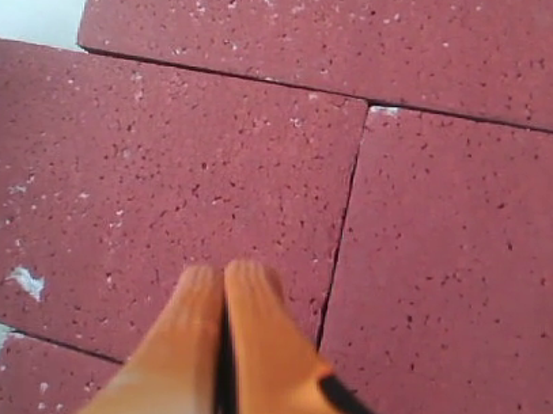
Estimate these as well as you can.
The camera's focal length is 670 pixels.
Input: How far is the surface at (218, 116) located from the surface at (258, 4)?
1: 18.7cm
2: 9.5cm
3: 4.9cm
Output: 3
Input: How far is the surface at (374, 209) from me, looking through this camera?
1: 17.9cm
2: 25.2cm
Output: 2
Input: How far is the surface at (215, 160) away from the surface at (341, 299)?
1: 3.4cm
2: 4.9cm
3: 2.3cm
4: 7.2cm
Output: 4
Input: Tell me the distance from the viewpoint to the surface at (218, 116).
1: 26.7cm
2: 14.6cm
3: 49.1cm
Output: 1
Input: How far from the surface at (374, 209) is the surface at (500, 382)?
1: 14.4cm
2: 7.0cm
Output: 2
